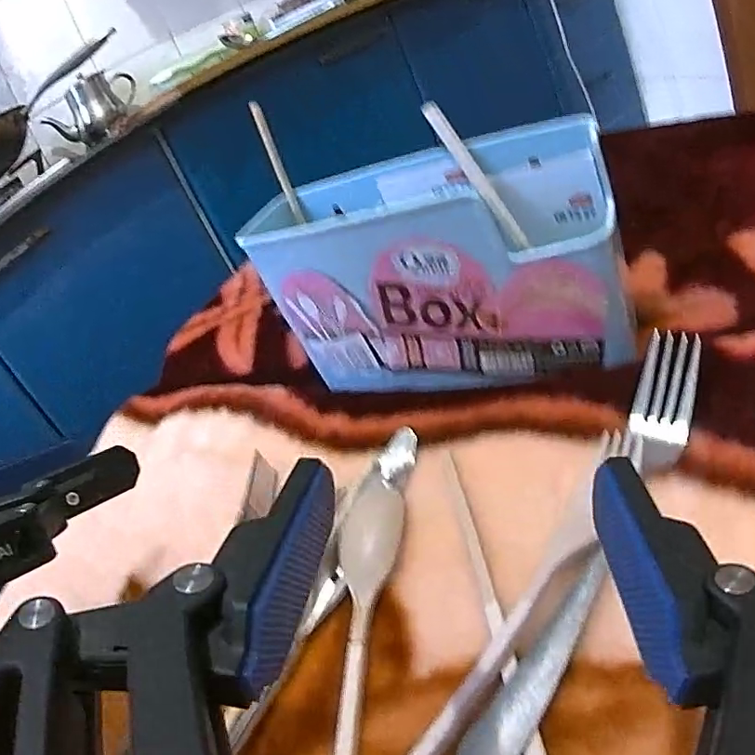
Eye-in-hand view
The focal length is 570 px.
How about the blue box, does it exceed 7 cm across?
Yes.
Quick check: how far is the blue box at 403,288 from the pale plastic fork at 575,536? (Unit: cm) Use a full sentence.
The real-world distance between the blue box at 403,288 and the pale plastic fork at 575,536 is approximately 13.8 cm.
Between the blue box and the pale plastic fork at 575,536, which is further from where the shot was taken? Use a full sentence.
Measured from the camera, the farther of the pale plastic fork at 575,536 and the blue box is the blue box.
